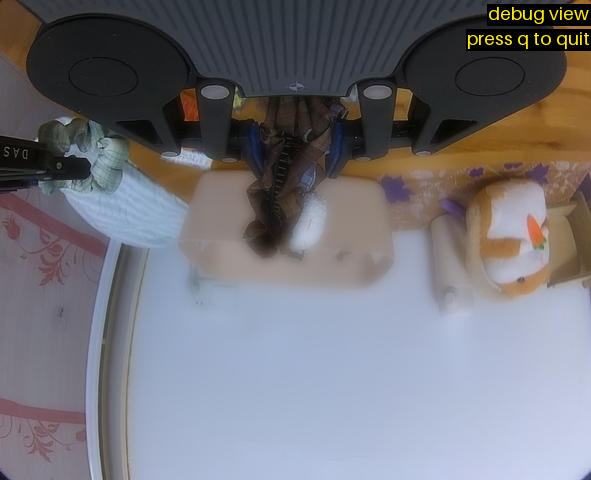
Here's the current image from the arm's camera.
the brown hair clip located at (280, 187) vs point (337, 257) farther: point (337, 257)
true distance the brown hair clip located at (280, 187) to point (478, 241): 31.6 cm
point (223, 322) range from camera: 60.6 cm
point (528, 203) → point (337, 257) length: 34.5 cm
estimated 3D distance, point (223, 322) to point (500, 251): 56.9 cm
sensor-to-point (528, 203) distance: 27.0 cm
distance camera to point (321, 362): 49.0 cm
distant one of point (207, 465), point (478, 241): point (207, 465)
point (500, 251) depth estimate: 29.7 cm
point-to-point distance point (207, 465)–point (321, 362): 40.1 cm
